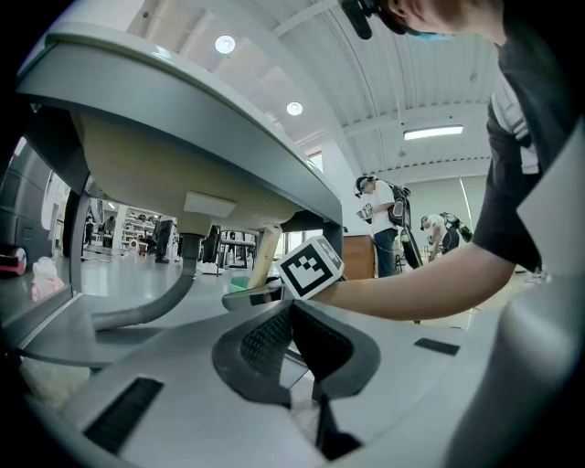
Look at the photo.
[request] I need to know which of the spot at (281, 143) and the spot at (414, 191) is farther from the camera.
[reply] the spot at (414, 191)
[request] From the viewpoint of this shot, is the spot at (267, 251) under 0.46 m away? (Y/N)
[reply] Y
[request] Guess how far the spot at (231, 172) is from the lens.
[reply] 0.172 m
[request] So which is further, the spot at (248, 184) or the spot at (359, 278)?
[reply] the spot at (359, 278)
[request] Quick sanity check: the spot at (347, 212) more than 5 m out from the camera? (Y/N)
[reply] N
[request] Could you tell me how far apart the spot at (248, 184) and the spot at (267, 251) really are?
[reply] 0.119 m
